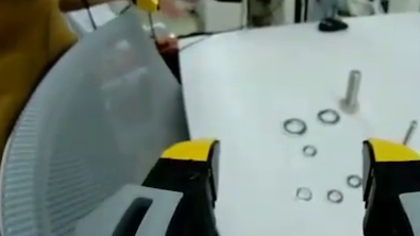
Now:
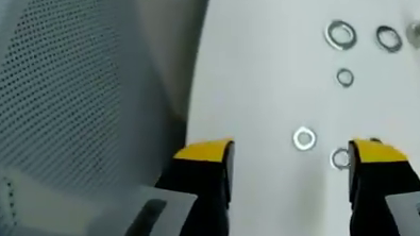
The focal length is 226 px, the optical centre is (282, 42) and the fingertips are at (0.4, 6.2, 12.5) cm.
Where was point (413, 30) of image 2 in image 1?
[343, 102]
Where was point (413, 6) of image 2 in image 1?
[336, 87]
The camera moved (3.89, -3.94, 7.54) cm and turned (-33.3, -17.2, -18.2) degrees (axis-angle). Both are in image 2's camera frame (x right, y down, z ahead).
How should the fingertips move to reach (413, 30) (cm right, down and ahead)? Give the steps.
Same point in image 1: (343, 102)
Lens distortion: too large to triangulate
Depth ≈ 23.6 cm
Right of the camera ≈ 15.5 cm
Down from the camera ≈ -1.5 cm
Offset = (right, down, depth) - fingertips = (15.5, -1.5, 23.6) - (0.4, 6.2, 12.5) = (15.1, -7.7, 11.1) cm
Between the fingers? no
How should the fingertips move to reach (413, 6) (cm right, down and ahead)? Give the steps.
Same point in image 1: (336, 87)
Lens distortion: too large to triangulate
Depth ≈ 26.8 cm
Right of the camera ≈ 17.7 cm
Down from the camera ≈ -4.9 cm
Offset = (right, down, depth) - fingertips = (17.7, -4.9, 26.8) - (0.4, 6.2, 12.5) = (17.3, -11.1, 14.3) cm
Between the fingers? no
